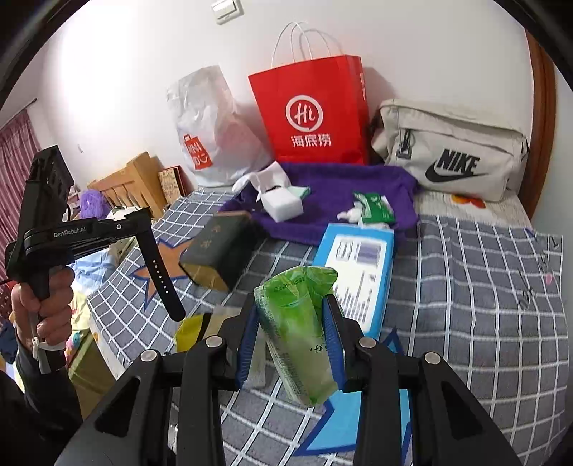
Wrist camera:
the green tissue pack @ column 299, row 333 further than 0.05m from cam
yes
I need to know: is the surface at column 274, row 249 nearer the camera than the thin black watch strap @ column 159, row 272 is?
no
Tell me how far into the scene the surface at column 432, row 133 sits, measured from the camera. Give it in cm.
It's 31.5cm away.
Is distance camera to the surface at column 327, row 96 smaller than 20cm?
no
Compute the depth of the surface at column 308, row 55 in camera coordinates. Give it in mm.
About 392mm.
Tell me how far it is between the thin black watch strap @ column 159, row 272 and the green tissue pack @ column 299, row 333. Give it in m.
It comes to 0.184m.
